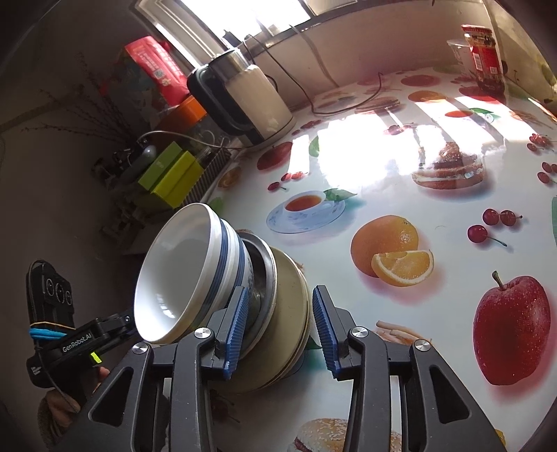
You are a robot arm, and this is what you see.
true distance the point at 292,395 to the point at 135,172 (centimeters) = 59.2
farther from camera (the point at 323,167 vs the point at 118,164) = point at 118,164
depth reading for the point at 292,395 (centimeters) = 13.9
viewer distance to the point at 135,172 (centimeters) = 46.2
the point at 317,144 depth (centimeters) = 33.3
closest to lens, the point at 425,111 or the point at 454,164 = point at 454,164
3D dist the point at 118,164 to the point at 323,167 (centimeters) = 56.0
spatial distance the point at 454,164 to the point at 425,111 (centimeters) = 14.1
